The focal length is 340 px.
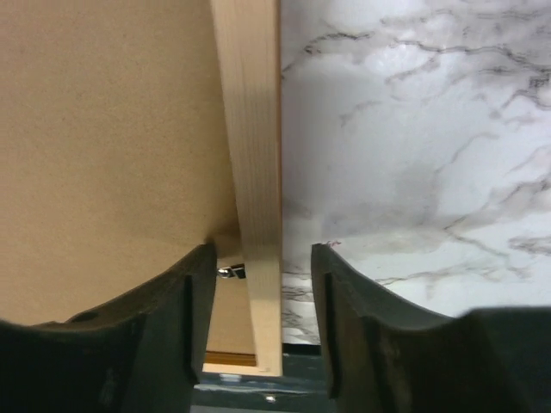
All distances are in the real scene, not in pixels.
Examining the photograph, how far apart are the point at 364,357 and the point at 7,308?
0.767 feet

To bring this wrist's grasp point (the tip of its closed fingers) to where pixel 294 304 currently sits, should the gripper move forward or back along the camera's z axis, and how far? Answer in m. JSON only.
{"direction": "forward", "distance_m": 0.050}

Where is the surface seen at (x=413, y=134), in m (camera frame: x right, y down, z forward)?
(0.048, -0.026, 0.118)

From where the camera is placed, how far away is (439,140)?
0.119 metres

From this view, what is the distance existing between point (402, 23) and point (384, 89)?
1.9 cm

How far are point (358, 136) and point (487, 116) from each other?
0.043 metres

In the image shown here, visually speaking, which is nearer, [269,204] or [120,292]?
[269,204]

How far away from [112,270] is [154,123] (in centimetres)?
9.0

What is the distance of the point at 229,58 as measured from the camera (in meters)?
0.088

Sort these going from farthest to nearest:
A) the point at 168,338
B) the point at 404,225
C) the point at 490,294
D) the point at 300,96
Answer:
the point at 490,294
the point at 404,225
the point at 300,96
the point at 168,338

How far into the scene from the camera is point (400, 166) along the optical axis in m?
0.128

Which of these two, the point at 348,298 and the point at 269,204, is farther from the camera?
the point at 269,204

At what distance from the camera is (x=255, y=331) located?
185mm

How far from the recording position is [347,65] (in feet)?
0.340

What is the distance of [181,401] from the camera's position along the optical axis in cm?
9.3

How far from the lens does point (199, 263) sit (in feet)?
0.384

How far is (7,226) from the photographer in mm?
153

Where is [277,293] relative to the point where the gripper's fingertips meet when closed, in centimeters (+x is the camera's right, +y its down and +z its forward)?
(0.6, 2.0, 0.9)

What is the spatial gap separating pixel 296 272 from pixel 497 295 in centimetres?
10.9

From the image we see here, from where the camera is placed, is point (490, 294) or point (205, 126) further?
point (490, 294)

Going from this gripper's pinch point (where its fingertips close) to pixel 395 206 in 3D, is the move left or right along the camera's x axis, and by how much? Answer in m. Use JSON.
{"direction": "right", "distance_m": 0.056}

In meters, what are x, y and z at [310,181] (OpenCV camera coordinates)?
(0.013, -0.011, 0.135)

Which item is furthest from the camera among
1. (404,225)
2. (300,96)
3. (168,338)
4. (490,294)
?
(490,294)

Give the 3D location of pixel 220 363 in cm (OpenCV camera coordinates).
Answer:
(-3.7, 10.1, 21.9)

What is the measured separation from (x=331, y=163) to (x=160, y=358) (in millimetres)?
87

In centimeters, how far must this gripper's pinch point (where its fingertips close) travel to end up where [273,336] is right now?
6.4

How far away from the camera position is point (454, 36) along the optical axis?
3.78 inches
